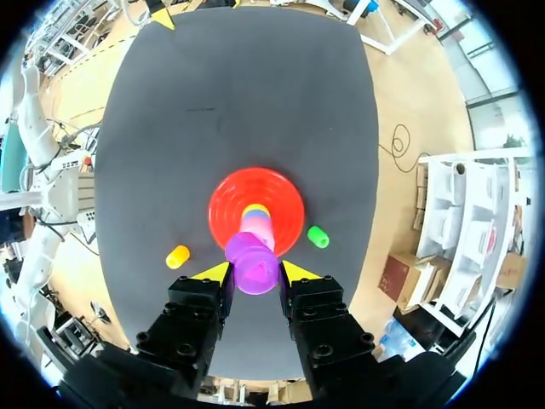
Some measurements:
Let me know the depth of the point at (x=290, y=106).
Around 30.9 cm
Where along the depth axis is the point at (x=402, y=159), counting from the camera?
Around 106.5 cm
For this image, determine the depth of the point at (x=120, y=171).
Around 32.1 cm
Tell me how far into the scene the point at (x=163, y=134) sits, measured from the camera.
Around 31.3 cm
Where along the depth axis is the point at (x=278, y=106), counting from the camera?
Around 30.9 cm
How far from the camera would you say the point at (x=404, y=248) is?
Around 114.6 cm
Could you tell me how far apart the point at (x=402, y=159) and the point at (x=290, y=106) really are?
Around 128.6 cm
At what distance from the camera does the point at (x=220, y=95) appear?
Around 30.6 cm
